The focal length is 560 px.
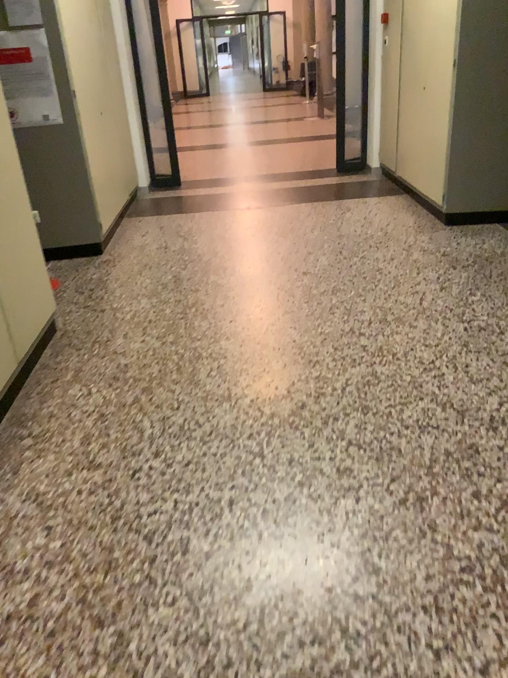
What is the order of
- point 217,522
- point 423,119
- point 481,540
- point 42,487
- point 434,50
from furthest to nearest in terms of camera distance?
1. point 423,119
2. point 434,50
3. point 42,487
4. point 217,522
5. point 481,540

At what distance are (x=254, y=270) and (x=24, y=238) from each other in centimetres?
163

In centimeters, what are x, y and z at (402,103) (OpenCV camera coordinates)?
(131, -201, 495)

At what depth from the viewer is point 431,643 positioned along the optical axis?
4.61 ft

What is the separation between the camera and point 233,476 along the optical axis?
6.61ft

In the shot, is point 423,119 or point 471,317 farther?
point 423,119

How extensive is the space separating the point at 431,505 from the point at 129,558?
97cm

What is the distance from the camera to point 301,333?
297 cm

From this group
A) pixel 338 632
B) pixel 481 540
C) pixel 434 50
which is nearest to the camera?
pixel 338 632

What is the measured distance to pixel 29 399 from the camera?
2.56 m

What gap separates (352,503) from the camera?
6.10 ft

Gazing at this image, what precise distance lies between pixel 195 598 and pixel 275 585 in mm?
225

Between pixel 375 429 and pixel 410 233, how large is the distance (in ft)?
8.41

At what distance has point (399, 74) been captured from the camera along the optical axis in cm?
494

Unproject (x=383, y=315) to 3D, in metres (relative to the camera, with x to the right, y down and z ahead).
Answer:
(0.72, -0.09, 3.10)

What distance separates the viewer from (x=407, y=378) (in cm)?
250

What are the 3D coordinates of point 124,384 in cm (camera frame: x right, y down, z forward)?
(-60, 25, 263)

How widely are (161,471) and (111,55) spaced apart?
4.20 meters

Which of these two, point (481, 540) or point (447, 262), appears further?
point (447, 262)

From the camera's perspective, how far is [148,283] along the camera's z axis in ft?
12.4

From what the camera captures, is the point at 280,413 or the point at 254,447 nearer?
the point at 254,447

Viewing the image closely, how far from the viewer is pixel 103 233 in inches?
179

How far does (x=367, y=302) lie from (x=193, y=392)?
1.27 metres
